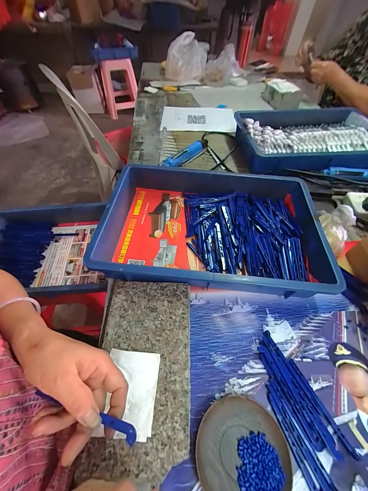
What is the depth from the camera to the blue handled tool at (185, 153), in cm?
61.2
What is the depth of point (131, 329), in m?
0.288
